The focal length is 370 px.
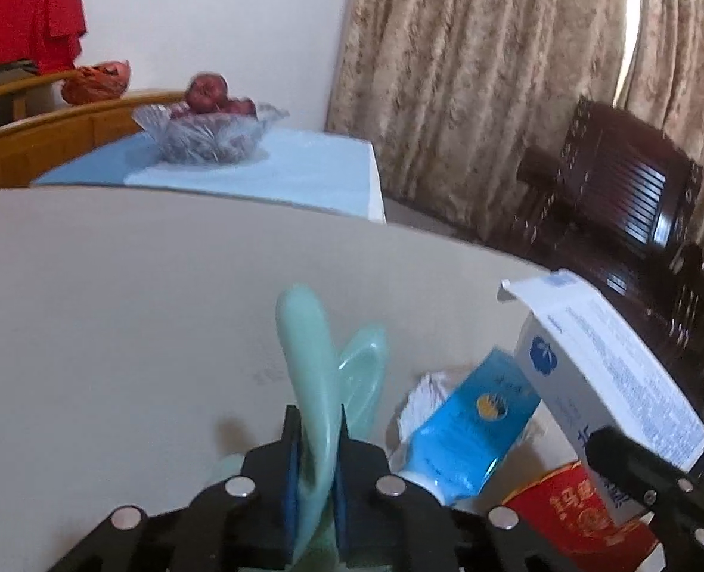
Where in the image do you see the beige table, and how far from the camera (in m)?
(72, 325), 0.201 m

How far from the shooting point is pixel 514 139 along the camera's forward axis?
172.2cm

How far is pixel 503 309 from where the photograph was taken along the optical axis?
1.091 feet

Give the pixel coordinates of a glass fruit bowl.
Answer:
(209,131)

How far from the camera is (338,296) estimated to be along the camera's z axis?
29.2 centimetres

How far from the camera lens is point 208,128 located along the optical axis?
0.49 meters

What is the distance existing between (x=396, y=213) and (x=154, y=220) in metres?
1.82

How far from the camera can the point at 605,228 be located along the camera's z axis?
1.38 m

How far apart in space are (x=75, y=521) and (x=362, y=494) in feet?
0.46

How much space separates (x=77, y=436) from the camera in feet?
0.45

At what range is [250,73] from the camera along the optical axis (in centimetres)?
177.5

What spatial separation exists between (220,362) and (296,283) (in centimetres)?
10.6

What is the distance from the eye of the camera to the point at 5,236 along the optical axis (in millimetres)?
279

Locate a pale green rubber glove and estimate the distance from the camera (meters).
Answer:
(311, 354), 0.101 meters

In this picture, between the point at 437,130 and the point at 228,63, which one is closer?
the point at 228,63

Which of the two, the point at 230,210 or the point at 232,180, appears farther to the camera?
the point at 232,180

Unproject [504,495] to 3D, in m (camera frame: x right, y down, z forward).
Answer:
(0.087, 0.111, 0.166)

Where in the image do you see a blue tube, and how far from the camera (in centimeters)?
(472, 420), 17.7 centimeters

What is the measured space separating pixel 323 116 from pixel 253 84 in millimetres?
701

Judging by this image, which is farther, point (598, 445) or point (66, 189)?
point (66, 189)

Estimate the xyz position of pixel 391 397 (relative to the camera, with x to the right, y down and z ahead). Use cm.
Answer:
(2.5, 6.6, 21.4)
